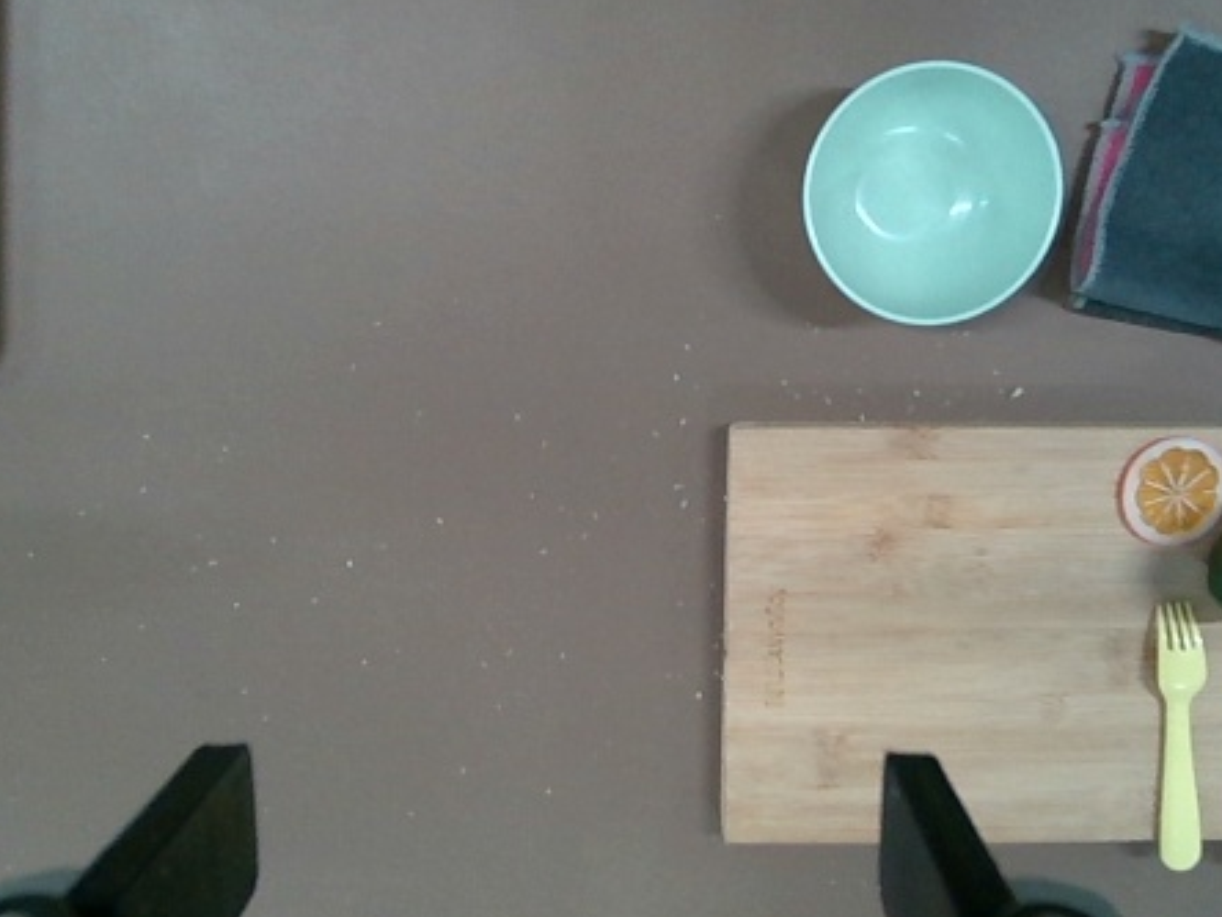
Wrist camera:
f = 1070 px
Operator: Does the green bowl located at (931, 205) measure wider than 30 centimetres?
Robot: no
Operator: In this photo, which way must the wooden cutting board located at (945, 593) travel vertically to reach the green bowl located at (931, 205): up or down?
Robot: up
